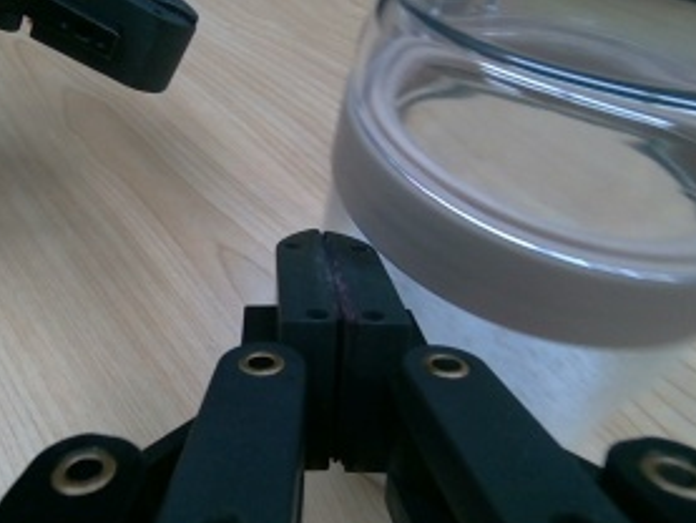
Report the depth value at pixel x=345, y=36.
Pixel x=345, y=36 sits about 12.5 in away.

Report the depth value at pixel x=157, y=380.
Pixel x=157, y=380 sits about 6.0 in away.

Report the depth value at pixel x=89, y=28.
Pixel x=89, y=28 sits about 5.5 in away.

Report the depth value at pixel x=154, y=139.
Pixel x=154, y=139 sits about 9.0 in away.

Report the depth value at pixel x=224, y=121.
Pixel x=224, y=121 sits about 9.6 in away.

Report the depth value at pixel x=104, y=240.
Pixel x=104, y=240 sits about 7.3 in away.

